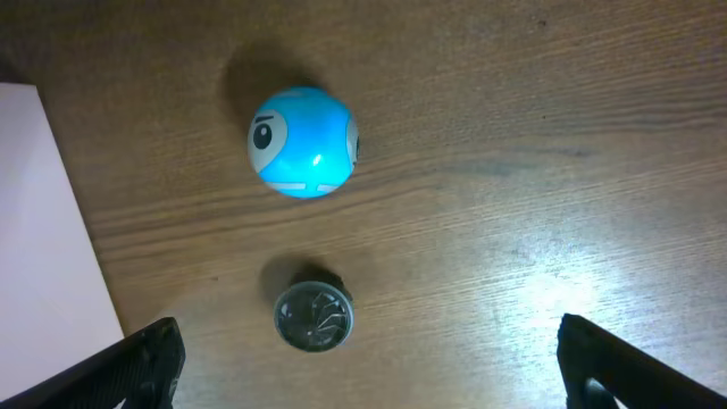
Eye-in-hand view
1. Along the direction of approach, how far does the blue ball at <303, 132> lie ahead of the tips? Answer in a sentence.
Only counting the approach direction, the blue ball at <303, 132> is forward of the fingertip plane by 10.5 cm.
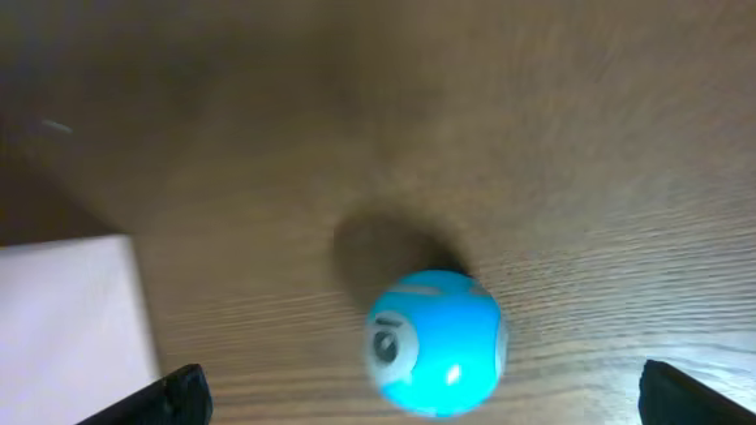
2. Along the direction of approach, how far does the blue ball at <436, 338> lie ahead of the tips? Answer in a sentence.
Only counting the approach direction, the blue ball at <436, 338> is forward of the fingertip plane by 5.1 cm.
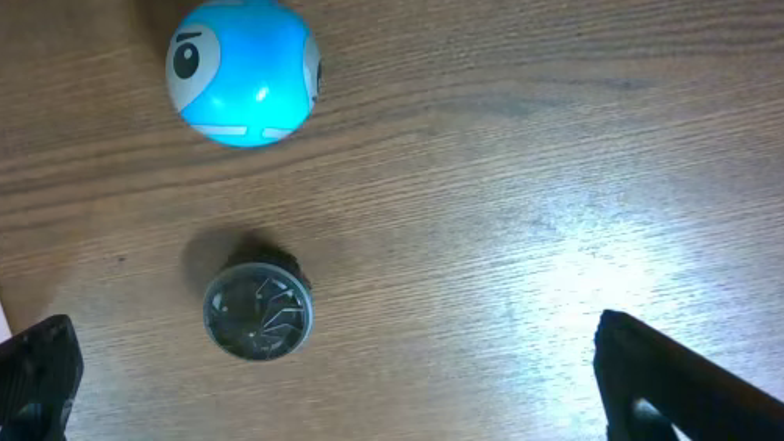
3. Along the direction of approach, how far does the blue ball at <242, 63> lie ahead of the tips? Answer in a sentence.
Only counting the approach direction, the blue ball at <242, 63> is forward of the fingertip plane by 10.2 cm.
